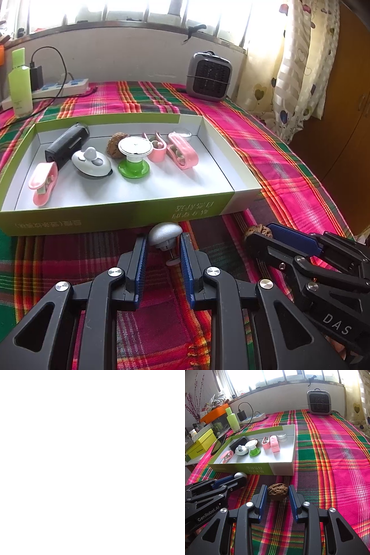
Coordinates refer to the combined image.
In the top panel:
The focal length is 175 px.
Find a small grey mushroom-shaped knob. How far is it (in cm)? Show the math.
Location: (165, 234)
Opposite edges: (157, 248), (171, 222)
Apparent span = sqrt((171 - 157)^2 + (248 - 222)^2) = 30 px
True span ≈ 2.0 cm
Depth = focal length * true span / apparent span = 175 * 2.0 / 30 = 11.7 cm
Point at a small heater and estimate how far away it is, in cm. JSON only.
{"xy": [208, 77], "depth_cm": 37.0}
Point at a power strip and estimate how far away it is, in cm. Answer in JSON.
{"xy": [75, 89], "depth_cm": 33.3}
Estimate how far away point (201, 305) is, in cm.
6.5
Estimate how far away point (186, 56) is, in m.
0.498
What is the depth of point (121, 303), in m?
0.065
